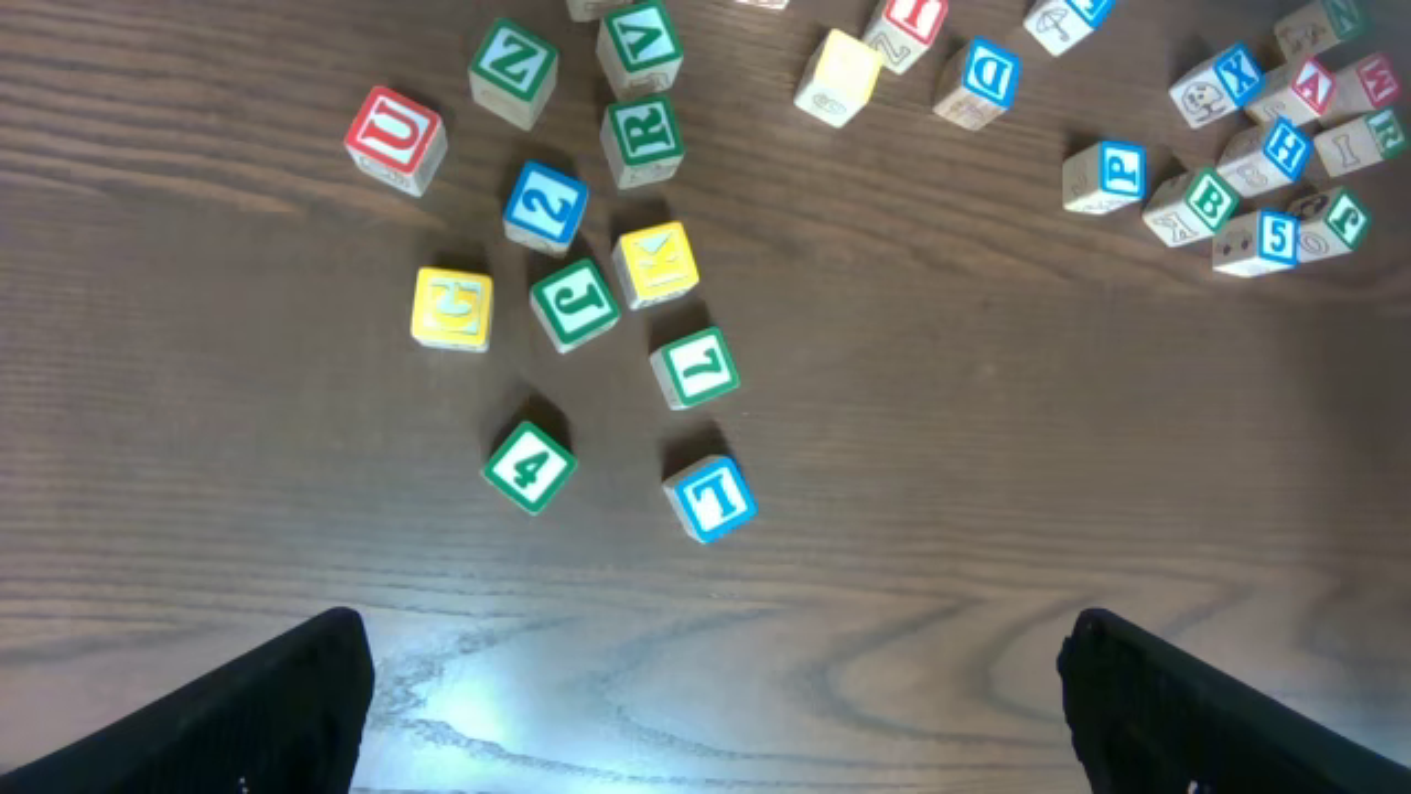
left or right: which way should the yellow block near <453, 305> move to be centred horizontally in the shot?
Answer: right
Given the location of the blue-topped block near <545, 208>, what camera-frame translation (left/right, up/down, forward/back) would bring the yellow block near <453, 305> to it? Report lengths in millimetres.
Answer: 36 to the right, 44 up, 12 forward
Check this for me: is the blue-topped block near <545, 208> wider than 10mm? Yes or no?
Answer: yes
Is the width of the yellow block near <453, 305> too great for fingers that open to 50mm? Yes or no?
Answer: no
